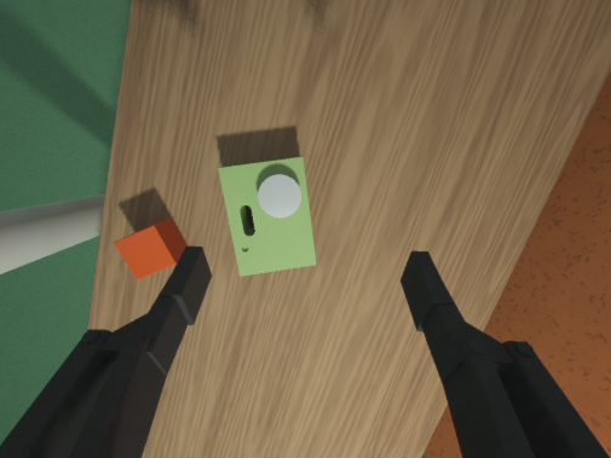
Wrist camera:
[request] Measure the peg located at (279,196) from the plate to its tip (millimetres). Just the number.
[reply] 13
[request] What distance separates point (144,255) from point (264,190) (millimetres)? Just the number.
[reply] 150
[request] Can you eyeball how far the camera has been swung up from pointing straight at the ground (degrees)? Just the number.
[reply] 15
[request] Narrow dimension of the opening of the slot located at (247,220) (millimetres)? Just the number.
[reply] 13
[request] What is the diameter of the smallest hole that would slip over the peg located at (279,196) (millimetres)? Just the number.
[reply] 45
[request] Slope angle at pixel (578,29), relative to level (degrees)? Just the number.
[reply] 0
